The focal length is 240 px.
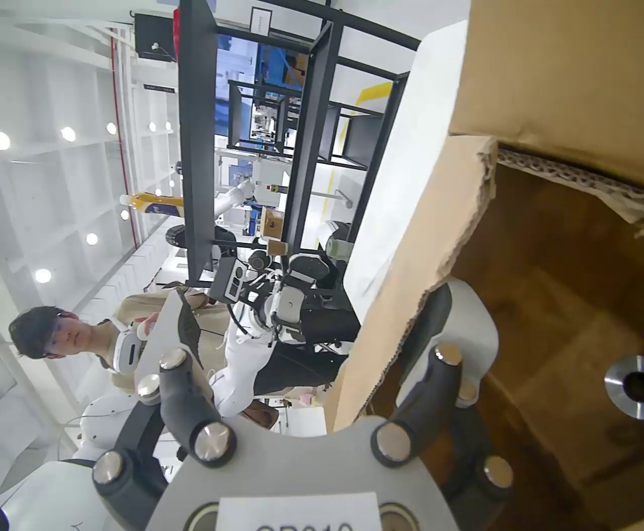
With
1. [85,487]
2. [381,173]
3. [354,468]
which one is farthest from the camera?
[381,173]

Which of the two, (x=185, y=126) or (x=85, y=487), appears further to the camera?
(x=185, y=126)

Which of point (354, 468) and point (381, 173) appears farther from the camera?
point (381, 173)

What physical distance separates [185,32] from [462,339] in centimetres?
78.7

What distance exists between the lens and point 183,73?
551mm

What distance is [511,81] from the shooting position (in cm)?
9.4

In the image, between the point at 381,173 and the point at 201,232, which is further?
the point at 201,232

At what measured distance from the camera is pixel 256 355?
1.762ft

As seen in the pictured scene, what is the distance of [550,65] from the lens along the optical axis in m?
0.079

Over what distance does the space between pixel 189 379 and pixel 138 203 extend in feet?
2.670

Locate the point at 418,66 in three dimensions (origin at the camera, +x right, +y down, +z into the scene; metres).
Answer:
(0.196, -0.387, 0.440)

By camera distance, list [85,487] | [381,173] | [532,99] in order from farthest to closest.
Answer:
[381,173] → [85,487] → [532,99]

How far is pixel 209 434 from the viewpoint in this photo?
61 mm

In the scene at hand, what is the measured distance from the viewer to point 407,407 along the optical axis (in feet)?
0.204

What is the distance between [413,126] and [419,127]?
22mm

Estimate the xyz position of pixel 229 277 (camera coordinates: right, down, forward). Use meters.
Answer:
(-0.134, 0.018, 0.376)

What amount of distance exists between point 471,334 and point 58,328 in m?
1.100

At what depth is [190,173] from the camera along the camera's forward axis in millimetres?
647

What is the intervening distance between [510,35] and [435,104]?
380 mm

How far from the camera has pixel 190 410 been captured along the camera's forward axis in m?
0.067

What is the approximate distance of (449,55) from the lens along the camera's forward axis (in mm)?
361

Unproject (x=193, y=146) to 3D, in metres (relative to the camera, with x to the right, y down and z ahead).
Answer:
(-0.333, -0.327, 0.644)

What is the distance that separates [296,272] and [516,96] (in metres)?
0.326
